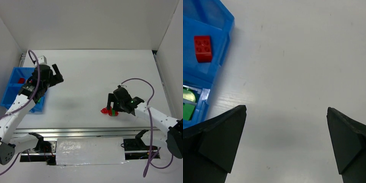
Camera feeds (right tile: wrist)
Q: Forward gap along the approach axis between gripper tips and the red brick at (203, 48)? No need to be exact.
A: 20 centimeters.
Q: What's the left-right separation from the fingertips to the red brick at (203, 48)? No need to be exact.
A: Left 19 centimeters.
